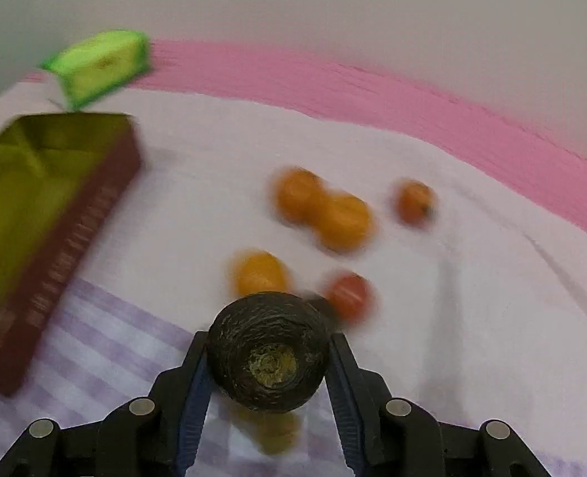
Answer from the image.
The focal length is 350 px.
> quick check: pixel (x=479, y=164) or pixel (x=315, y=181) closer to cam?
pixel (x=315, y=181)
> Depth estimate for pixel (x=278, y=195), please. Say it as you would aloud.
twenty-four centimetres
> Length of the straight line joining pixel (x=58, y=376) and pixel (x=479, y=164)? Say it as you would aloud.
forty-two centimetres
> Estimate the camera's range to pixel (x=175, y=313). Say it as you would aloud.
twenty centimetres
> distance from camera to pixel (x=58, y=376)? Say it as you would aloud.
seventeen centimetres
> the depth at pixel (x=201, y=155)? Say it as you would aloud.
twenty-nine centimetres
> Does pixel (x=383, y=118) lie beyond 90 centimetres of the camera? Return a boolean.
false
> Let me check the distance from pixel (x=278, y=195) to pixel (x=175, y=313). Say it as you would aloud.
eleven centimetres
